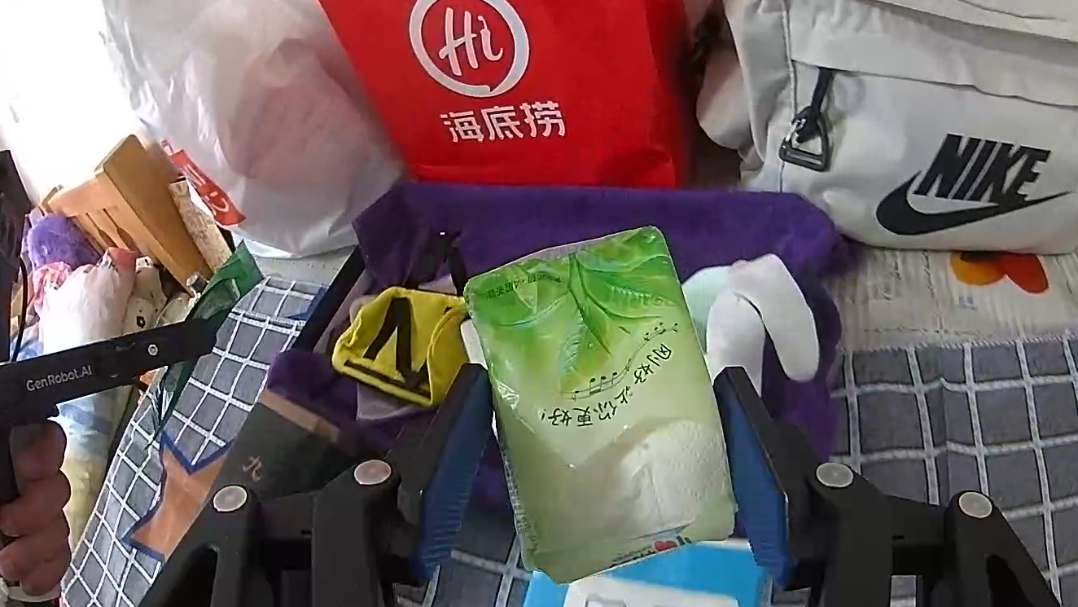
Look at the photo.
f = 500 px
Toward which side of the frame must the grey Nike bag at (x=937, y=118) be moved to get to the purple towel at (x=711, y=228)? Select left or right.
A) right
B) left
B) left
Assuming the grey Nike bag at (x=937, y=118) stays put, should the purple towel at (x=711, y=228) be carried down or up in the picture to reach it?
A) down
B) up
B) up
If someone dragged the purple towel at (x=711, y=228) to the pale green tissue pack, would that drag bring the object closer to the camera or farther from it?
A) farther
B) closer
B) closer
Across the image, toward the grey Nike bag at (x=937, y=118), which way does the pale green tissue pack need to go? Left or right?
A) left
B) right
B) right
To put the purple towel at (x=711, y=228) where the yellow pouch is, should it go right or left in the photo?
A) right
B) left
B) left
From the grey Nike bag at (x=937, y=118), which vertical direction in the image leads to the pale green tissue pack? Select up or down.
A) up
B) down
B) down
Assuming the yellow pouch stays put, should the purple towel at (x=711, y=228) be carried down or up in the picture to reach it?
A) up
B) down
B) down
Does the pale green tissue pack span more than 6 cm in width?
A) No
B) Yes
A) No
